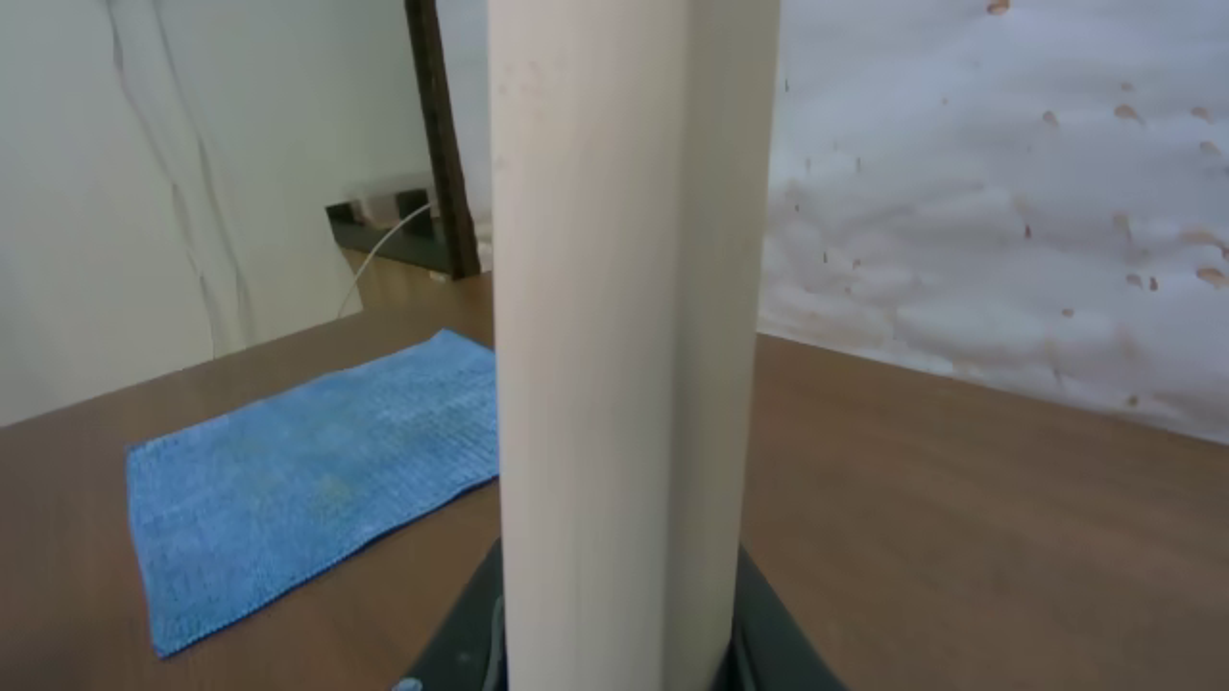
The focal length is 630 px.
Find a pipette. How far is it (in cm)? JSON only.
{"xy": [625, 346], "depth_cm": 5.4}
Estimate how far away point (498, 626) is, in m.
0.065
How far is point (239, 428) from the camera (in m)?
0.555
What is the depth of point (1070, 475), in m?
0.353
